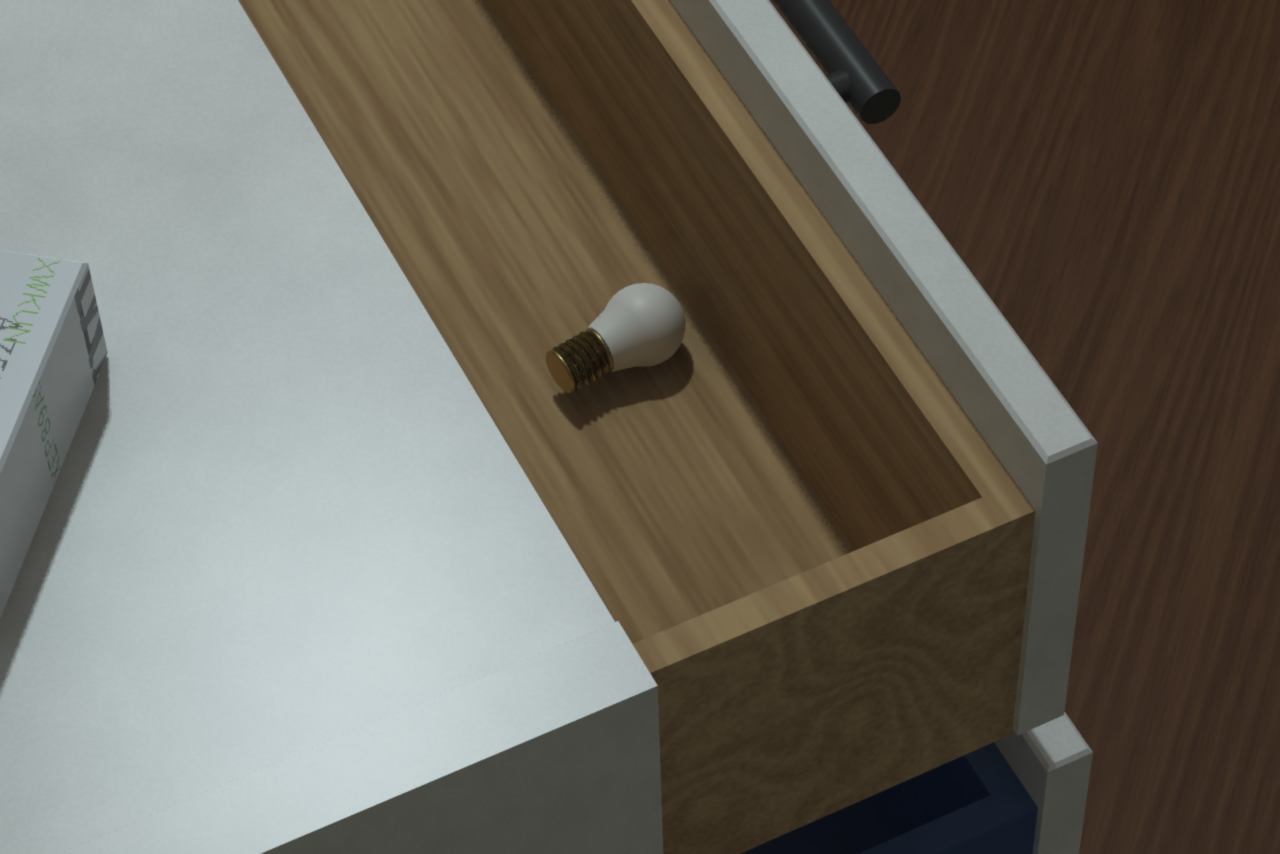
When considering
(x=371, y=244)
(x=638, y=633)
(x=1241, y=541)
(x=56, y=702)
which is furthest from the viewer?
(x=1241, y=541)

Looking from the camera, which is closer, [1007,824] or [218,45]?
[218,45]

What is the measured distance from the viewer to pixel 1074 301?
1.522 meters

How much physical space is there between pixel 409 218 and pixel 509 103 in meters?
0.046

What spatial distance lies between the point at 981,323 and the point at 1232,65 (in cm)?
90.4

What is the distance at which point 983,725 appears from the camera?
30.89 inches

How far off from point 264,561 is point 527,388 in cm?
18.5

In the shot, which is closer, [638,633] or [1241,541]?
[638,633]

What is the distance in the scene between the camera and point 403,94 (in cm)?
91.8

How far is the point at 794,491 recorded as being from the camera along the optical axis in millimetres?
834

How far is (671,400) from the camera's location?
85.2cm

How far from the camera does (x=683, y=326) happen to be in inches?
33.49

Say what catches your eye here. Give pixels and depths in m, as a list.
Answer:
- bulb (621, 337): 0.844 m

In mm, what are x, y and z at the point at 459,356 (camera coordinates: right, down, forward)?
(-44, -17, 862)

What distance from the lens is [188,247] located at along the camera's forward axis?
730 mm

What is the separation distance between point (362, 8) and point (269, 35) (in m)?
0.026

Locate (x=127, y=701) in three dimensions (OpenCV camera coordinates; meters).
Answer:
(-0.095, 0.051, 0.660)

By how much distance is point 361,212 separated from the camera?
0.735 m
